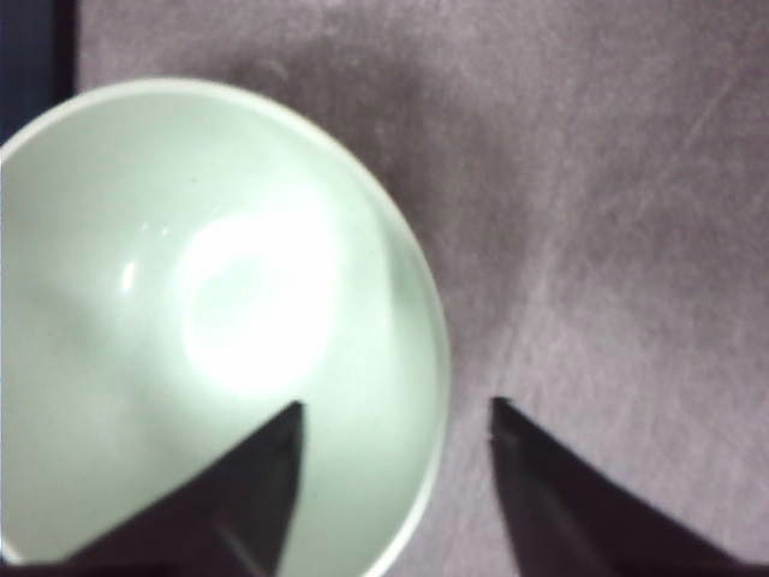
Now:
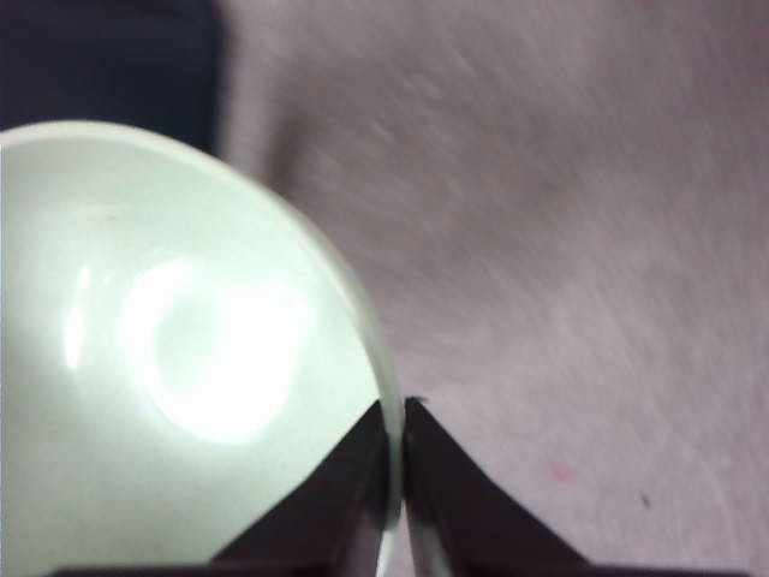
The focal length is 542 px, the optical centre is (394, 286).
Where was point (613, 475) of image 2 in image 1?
hidden
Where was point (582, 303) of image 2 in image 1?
[566, 271]
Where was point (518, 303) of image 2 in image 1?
[478, 280]
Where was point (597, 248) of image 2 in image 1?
[579, 191]
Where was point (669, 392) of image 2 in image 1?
[703, 384]
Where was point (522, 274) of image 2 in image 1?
[478, 240]
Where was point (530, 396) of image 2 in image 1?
hidden
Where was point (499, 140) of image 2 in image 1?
[426, 55]
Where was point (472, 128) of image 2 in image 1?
[389, 43]
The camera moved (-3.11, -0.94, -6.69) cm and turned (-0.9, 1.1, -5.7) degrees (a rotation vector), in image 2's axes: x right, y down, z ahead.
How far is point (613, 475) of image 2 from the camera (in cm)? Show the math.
In image 1: hidden, so can't triangulate
Estimated depth ≈ 23.8 cm
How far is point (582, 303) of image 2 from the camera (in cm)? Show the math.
In image 1: (566, 271)
Lens distortion: small
Corrected for the turn = (566, 271) rotated by (0.9, -1.1, 5.7) degrees = (556, 279)
Disparity in x = 556 − 582 = -26 px
Pixels from centre = 556 − 394 = 162 px
Depth = (focal length × move right − pixels from centre × move ahead) / disparity = (542 × (-3.11) − 162 × (-6.69)) / (-26) = (-1685.62 − (-1083.78)) / (-26) = -601.84 / (-26) = 23.1 cm
